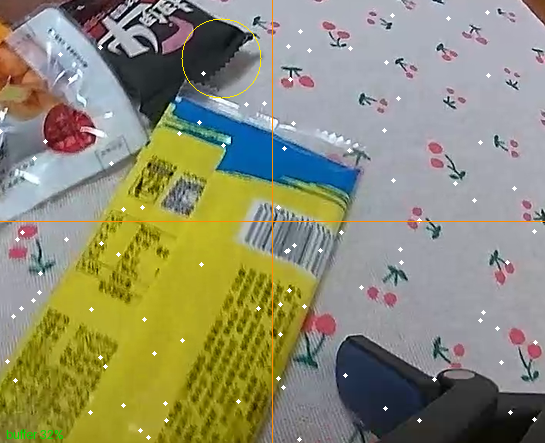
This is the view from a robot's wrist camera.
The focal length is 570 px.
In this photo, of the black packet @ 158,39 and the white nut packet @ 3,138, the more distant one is the black packet.
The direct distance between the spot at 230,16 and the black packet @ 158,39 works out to 5.2 centimeters.
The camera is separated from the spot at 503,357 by 17.0 centimeters.
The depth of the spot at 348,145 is 20.5 centimeters.
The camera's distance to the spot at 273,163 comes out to 18.3 centimeters.
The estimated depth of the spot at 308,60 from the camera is 22.9 centimeters.
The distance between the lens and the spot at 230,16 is 23.7 centimeters.
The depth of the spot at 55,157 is 16.9 centimeters.
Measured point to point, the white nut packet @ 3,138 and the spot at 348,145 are 11.8 centimeters apart.
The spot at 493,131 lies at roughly 22.8 centimeters from the camera.
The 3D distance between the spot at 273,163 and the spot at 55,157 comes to 6.9 centimeters.
